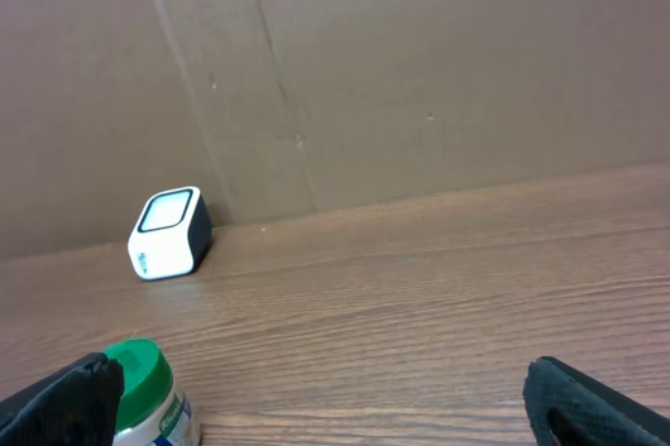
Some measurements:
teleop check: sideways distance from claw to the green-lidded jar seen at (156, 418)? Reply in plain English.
Relative to the jaws, the side-to-side position of the green-lidded jar seen at (156, 418) is 11.4 centimeters left.

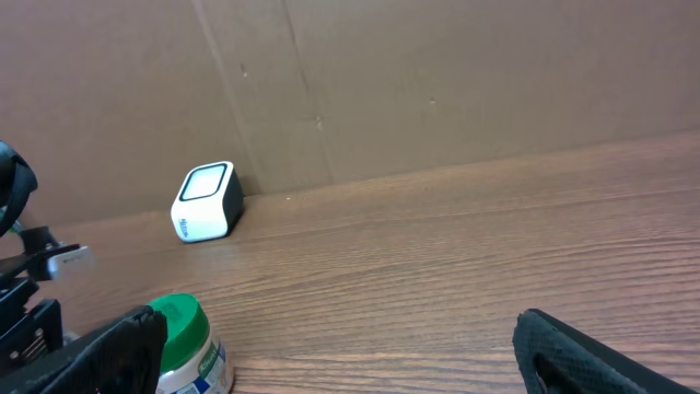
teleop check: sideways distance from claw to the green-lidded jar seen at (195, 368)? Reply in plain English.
Relative to the jaws, the side-to-side position of the green-lidded jar seen at (195, 368) is 11.4 centimeters left.

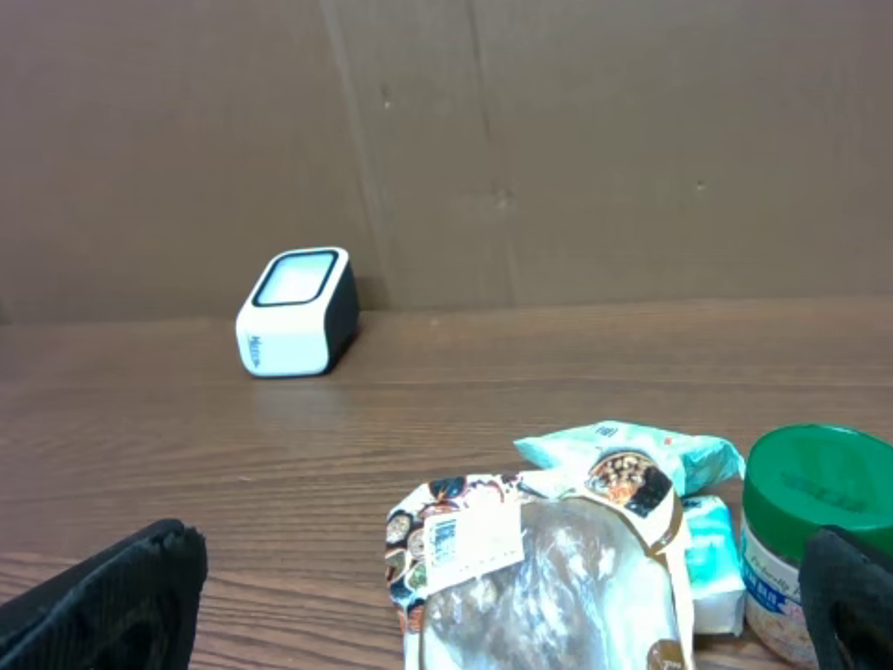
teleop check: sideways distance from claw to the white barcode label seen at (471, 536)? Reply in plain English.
Relative to the jaws, the side-to-side position of the white barcode label seen at (471, 536) is 2.0 centimeters left.

